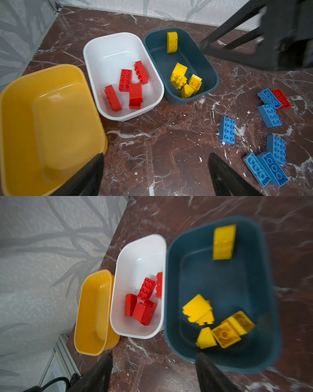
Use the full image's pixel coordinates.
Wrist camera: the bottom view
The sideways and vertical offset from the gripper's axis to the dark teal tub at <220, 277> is 6 in to the right and 0 in up.
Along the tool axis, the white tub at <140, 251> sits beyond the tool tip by 12 in.
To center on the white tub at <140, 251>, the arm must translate left.
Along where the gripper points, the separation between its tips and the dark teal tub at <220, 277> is 7 in.
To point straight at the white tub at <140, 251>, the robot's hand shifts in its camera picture up.
